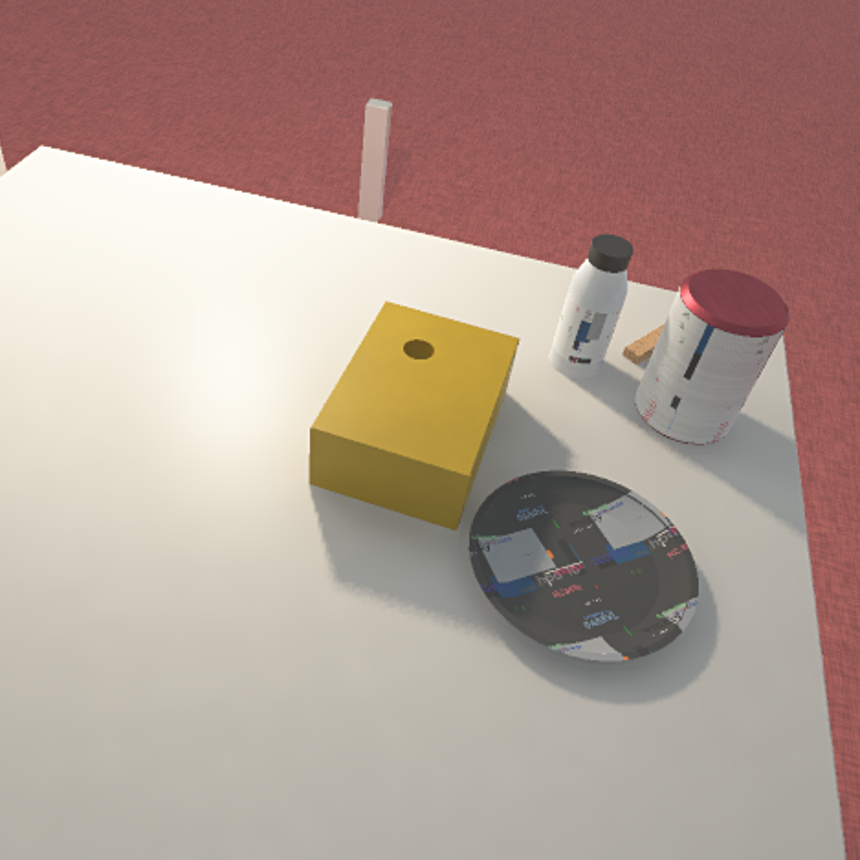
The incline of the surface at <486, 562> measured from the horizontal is 27°.
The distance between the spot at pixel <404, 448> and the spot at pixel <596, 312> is 200 mm.
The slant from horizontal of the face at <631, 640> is 26°.
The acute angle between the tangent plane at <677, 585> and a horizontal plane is 27°.
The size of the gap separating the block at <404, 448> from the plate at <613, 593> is 8 mm.
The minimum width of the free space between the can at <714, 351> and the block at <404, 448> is 100 mm.
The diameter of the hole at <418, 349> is 22 mm.
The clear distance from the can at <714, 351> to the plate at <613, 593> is 75 mm.
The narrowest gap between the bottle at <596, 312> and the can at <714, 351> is 34 mm.
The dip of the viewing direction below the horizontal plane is 44°.
